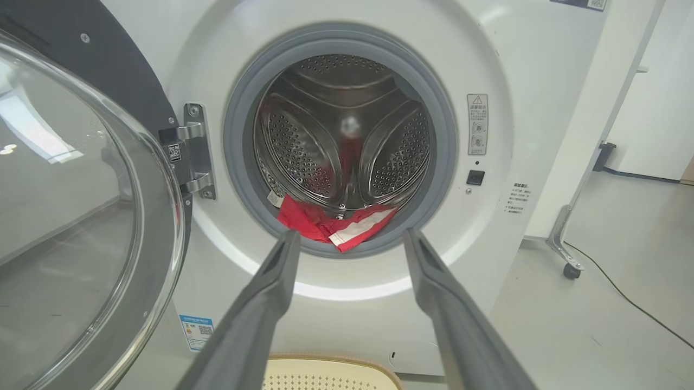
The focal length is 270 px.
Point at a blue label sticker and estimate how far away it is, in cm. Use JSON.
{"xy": [198, 329], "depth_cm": 46.8}
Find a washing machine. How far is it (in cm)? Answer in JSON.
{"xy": [184, 69], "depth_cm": 30.5}
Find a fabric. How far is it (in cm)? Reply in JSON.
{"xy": [302, 215], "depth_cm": 41.7}
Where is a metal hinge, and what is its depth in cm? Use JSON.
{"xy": [184, 138], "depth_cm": 32.2}
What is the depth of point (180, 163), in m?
0.318
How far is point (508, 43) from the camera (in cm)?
27.0
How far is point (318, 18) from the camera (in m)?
0.281
